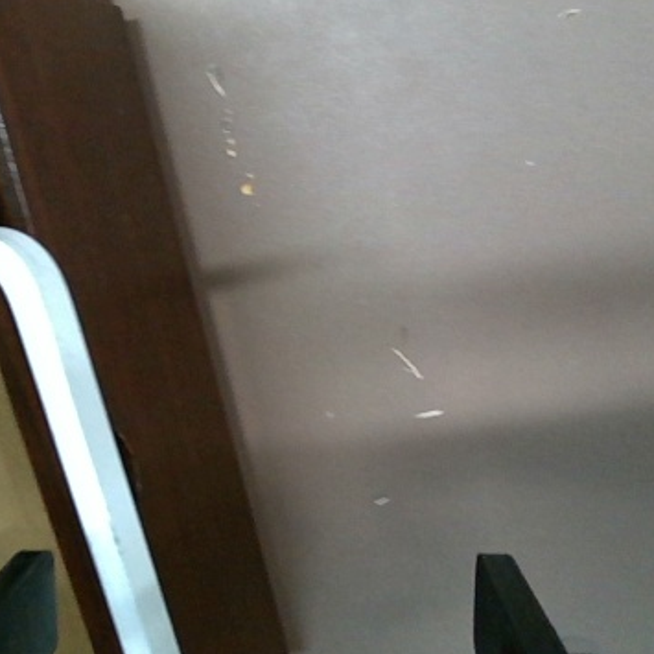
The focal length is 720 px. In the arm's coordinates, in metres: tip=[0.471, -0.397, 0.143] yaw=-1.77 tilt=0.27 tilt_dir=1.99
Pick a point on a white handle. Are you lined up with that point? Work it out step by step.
White handle: pixel (74, 424)
Where the gripper would land: (363, 362)
Gap right in the image ≈ -0.041 m
Gap up in the image ≈ 0.037 m (measured in the arm's xy plane; from this camera angle, the point appears below the landing spot)
Image right, in the arm's axes = (cos(yaw), sin(yaw)) = (cos(-1.77), sin(-1.77)) = (-0.198, -0.980)
Image up, in the arm's axes = (-sin(yaw), cos(yaw)) = (0.980, -0.198)
Move = gap right × image right + gap up × image up = -0.041 × (-0.198, -0.980) + 0.037 × (0.980, -0.198) = (0.044, 0.033) m
Goal = tip + move = (0.471, -0.397) + (0.044, 0.033) = (0.515, -0.364) m
Length of the move = √(0.044² + 0.033²) = 0.055 m
Lined up (within 0.02 m)? 0.055 ≥ 0.02, so no
